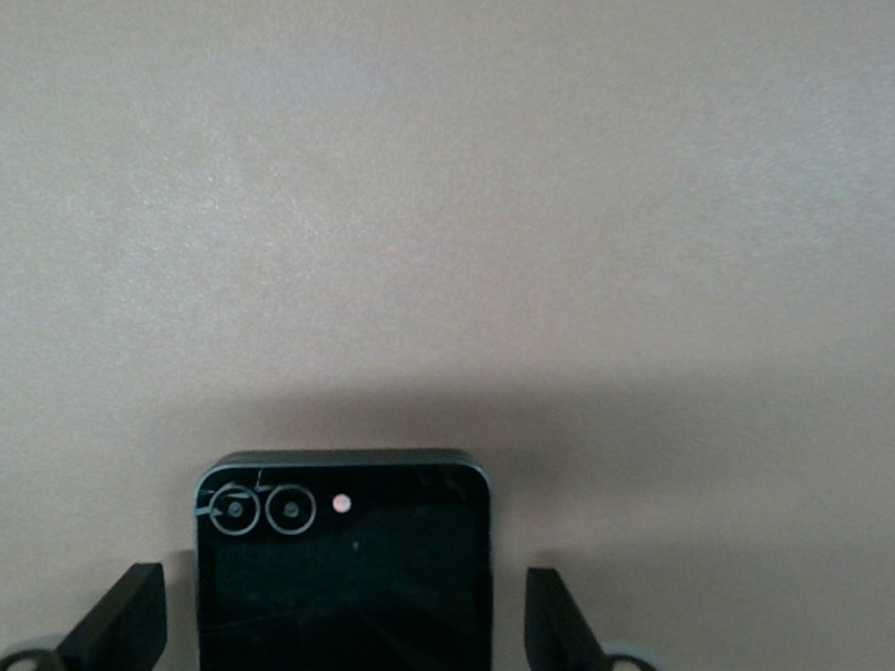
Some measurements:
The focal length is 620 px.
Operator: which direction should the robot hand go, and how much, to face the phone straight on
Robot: 0.0 centimeters to the left, 1.1 centimeters up
